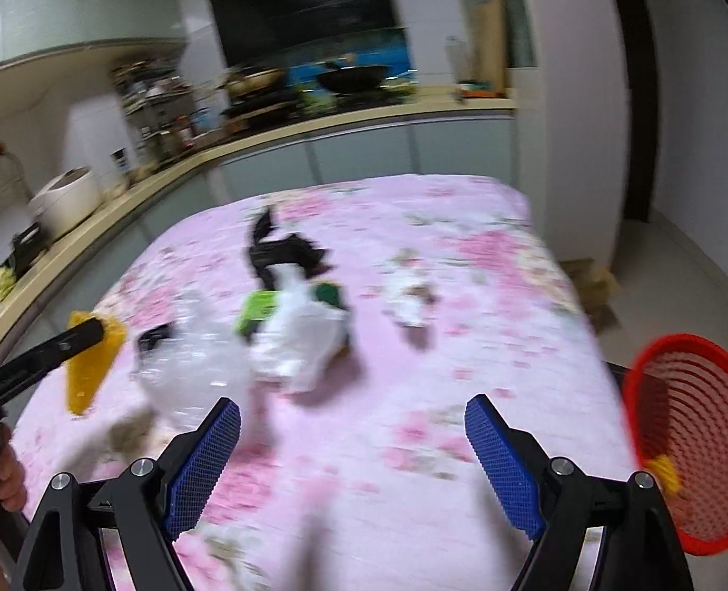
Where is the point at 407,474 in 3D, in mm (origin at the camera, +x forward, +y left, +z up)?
(156, -24, -96)

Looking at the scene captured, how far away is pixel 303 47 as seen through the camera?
1235 mm

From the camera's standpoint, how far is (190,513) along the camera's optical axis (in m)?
0.062

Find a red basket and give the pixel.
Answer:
(704, 445)

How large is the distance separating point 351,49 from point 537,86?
981 millimetres

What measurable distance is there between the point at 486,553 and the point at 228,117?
1.472 m

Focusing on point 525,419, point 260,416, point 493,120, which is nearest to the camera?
point 525,419

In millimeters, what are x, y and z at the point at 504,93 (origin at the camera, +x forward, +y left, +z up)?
(909, -501, 722)

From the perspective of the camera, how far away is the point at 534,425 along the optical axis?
160 millimetres

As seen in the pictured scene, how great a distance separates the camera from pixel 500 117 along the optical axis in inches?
37.03

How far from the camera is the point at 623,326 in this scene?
986 mm

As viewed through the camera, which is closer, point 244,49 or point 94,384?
point 94,384

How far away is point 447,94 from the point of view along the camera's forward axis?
1275 mm

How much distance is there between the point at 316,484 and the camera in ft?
0.524

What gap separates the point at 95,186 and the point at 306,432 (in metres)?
1.233

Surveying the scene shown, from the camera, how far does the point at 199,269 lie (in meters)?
0.410

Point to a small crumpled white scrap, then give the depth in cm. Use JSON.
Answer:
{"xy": [411, 300], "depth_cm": 24.6}

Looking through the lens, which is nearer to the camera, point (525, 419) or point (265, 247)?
point (525, 419)

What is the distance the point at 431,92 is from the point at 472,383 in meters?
1.559
